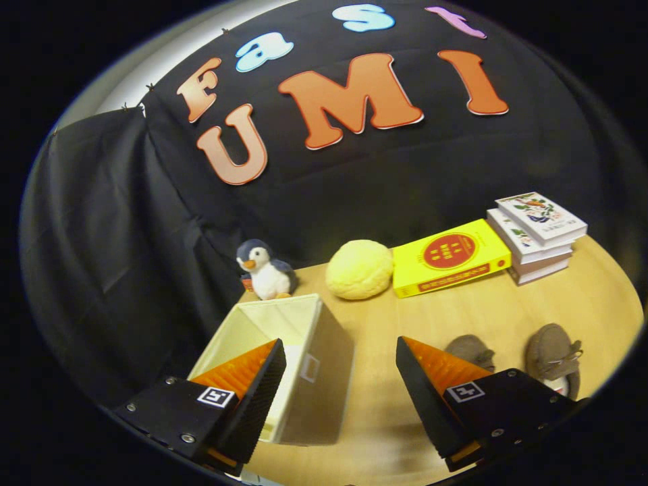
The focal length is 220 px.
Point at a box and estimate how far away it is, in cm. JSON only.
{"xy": [295, 319], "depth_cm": 37.2}
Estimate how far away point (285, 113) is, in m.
0.55
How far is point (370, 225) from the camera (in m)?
0.72
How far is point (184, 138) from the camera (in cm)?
67.8
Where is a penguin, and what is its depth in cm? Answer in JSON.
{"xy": [275, 279], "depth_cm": 59.5}
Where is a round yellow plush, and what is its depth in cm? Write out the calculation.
Position in the image: (358, 274)
Endpoints: (327, 269), (392, 269)
Span in the image = 392 - 327 = 65 px
Physical span ≈ 14.8 cm
Distance from the camera = focal length × physical span / span in the image = 220 × 14.8 / 65 = 50.1 cm
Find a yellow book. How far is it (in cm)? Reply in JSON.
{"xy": [457, 255], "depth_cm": 44.6}
